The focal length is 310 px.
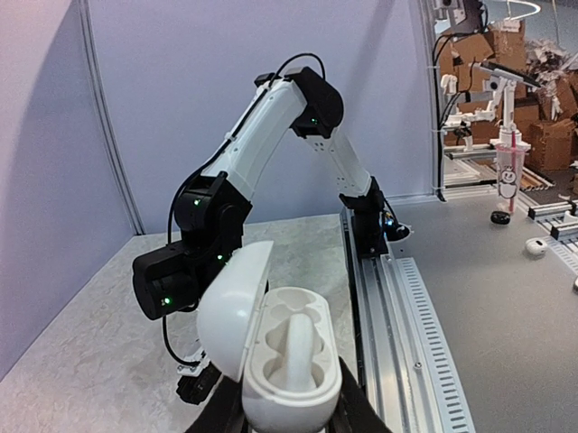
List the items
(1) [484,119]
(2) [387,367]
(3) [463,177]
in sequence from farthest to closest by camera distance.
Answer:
(1) [484,119], (3) [463,177], (2) [387,367]

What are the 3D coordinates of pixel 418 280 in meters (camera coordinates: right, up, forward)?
(0.250, -0.130, 0.537)

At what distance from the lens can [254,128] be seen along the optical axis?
0.374 metres

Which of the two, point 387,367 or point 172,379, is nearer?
point 387,367

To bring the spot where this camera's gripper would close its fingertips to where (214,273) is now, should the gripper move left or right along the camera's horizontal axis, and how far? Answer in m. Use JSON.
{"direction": "left", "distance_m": 0.085}

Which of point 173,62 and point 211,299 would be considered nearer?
point 211,299

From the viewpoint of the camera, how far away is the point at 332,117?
45.9cm

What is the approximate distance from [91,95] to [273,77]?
769mm

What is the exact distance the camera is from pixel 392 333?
43.7 cm

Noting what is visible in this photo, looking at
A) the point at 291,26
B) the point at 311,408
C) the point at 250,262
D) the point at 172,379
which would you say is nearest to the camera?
the point at 311,408

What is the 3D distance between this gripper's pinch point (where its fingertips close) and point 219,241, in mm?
253

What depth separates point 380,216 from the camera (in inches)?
26.45

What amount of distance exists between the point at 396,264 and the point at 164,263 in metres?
0.463

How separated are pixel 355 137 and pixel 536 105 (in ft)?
12.148

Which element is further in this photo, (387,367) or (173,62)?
(173,62)

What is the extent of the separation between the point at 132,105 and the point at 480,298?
3.474 ft

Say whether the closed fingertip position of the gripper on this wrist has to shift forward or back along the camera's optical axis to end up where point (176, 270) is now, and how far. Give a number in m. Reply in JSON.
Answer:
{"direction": "forward", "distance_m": 0.223}

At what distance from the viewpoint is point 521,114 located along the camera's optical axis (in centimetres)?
290.6

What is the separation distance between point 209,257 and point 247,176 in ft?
0.347

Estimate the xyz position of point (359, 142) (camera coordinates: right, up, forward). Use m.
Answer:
(0.209, 0.200, 0.845)

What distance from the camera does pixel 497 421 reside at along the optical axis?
0.820 ft

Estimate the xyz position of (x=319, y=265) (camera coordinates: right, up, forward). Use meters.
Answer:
(0.070, -0.114, 0.651)

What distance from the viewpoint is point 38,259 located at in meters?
0.592

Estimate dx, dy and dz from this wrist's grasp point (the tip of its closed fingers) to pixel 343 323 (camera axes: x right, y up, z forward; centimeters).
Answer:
(9.4, -13.1, 38.9)

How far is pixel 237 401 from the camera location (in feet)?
0.219

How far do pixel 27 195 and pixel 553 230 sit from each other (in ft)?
4.190

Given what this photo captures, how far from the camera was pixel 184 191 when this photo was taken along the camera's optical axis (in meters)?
0.358
